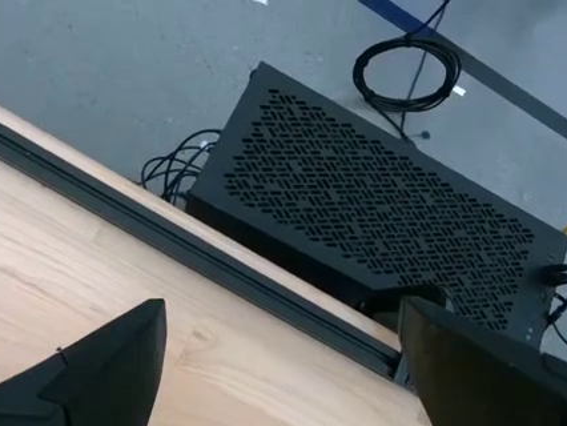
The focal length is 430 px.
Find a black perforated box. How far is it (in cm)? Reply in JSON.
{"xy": [316, 188], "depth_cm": 64.9}
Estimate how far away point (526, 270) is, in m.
0.70
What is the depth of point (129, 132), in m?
1.22
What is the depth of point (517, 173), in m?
1.45
